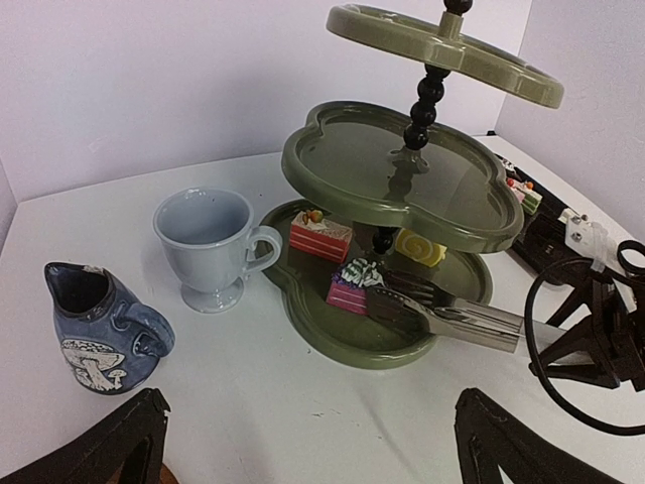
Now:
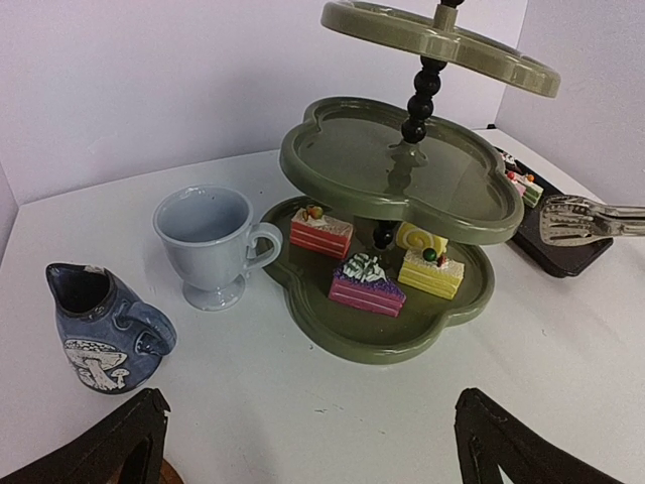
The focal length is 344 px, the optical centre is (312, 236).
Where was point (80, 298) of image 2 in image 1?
[78, 298]
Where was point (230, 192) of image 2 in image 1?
[230, 194]
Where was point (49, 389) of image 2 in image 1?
[46, 388]
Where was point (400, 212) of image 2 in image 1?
[400, 218]
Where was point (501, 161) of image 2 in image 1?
[502, 169]
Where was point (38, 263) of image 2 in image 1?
[37, 261]
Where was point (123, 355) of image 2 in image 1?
[121, 356]
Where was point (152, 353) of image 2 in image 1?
[150, 354]
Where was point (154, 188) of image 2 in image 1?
[154, 188]
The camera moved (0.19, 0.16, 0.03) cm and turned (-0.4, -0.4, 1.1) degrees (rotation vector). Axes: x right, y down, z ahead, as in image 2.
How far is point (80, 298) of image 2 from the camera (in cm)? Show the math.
Match in image 1: (78, 298)
Lens distortion: too large to triangulate
Estimated depth ≈ 23.6 cm
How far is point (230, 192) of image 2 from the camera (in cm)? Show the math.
Match in image 1: (230, 194)
Lens distortion: small
With the camera's turn undone = (230, 194) rotated by (0.4, 0.4, -1.1) degrees = (232, 193)
Shift in x = 232 - 230 = 2 px, too small to triangulate
Estimated depth ≈ 31.1 cm
